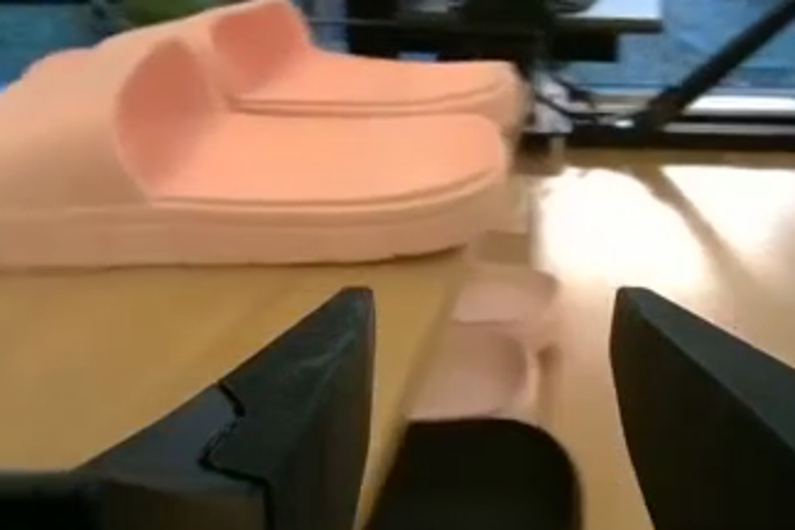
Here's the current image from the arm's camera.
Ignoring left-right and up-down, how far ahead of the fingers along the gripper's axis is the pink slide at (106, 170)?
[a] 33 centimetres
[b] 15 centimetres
b
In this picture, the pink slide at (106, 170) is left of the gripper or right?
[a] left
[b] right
a
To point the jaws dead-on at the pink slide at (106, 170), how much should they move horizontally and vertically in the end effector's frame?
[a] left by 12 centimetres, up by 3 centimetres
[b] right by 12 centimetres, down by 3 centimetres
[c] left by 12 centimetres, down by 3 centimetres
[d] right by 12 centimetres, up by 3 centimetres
c
